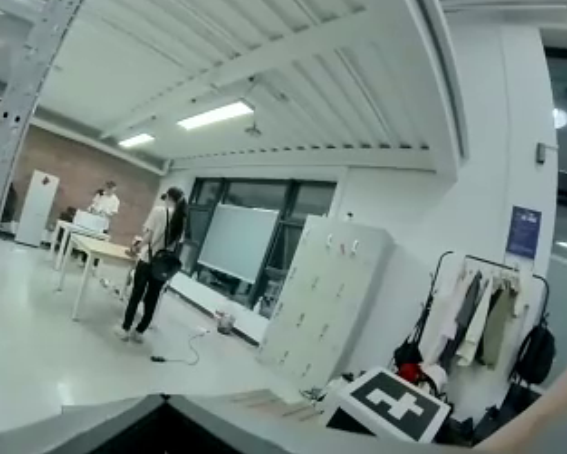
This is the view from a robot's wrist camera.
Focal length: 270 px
[request] Can you tell how far the point at x=234, y=71 is from the camera, in metres? Just the number.
[reply] 2.45
[request] which is nearer, the point at x=169, y=87 or the point at x=96, y=163
[reply] point at x=169, y=87
[request] Please compute the straight-line distance between the point at x=169, y=87 and the point at x=73, y=217. I need it in metres. Just the number.
[reply] 2.71
[request] The point at x=209, y=161 is it farther from camera than the point at x=73, y=217?
[reply] Yes
[request] How far apart are the point at x=96, y=163 and the point at x=234, y=71 in real space, point to point, in metres? Just the number.
[reply] 3.61
